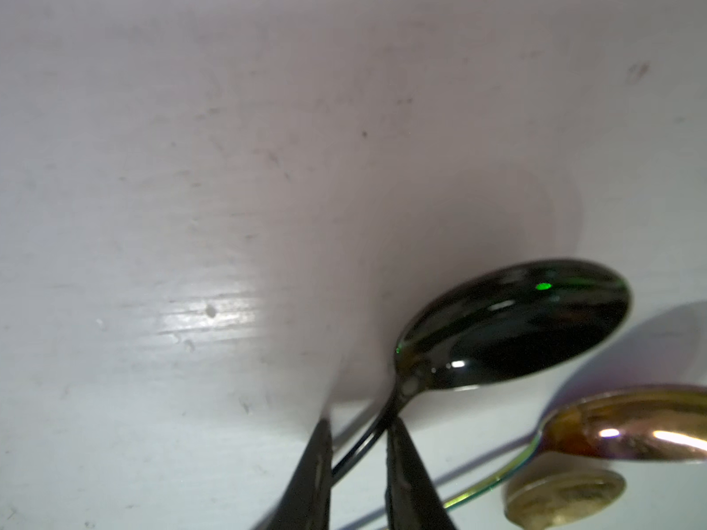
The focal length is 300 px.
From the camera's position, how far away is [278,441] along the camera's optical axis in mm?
83

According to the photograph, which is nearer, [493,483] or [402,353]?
[402,353]

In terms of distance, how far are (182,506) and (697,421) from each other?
14.5cm

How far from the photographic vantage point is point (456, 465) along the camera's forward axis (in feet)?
0.309

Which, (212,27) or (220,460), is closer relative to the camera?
(212,27)

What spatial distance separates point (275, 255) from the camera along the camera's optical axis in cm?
6.0

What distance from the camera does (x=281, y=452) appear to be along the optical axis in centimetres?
8.5

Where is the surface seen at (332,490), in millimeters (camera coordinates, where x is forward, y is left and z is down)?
(96, 7, 68)

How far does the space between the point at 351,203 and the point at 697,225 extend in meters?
0.075

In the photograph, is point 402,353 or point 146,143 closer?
point 146,143

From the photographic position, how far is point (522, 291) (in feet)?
0.214

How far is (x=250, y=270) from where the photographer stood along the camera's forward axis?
61 mm

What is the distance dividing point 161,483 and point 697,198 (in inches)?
5.90

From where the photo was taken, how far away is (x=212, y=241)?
58 mm

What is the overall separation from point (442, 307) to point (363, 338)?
19 mm

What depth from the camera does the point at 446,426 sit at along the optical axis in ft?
0.282

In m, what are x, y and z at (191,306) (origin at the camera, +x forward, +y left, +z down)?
(0.063, 0.035, 0.008)

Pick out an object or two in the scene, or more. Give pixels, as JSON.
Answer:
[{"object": "black spoon", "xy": [514, 321]}]
